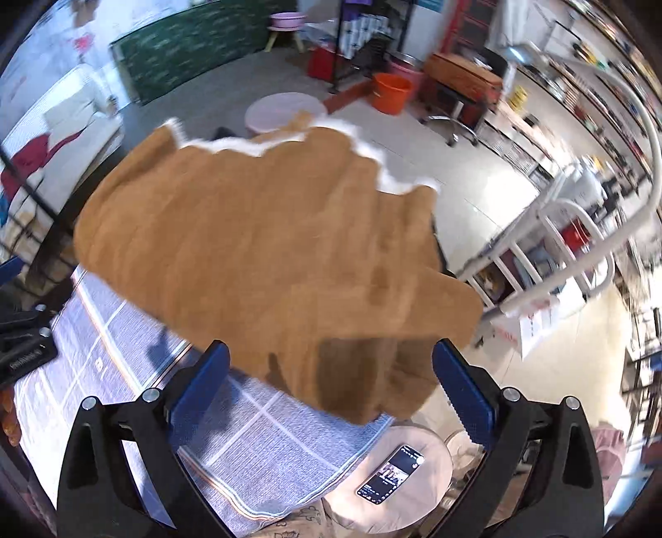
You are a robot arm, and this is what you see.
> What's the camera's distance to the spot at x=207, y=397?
Close to 7.9 cm.
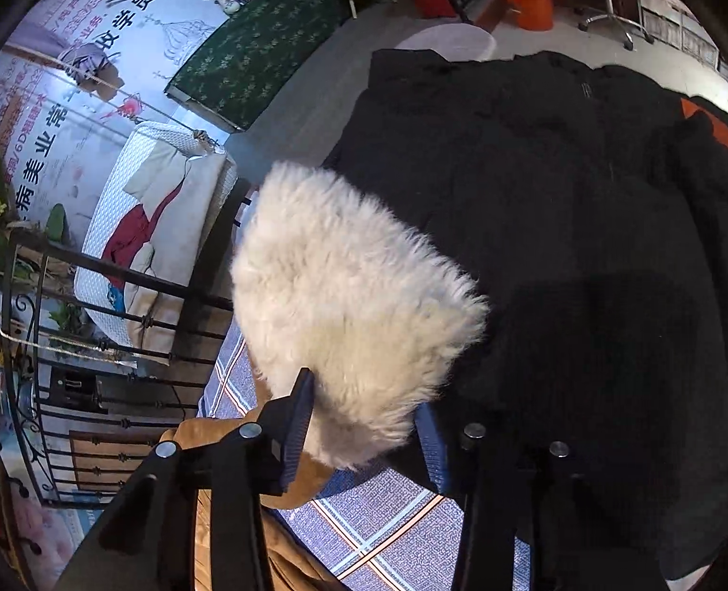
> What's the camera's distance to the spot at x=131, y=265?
Close to 116.7 cm.
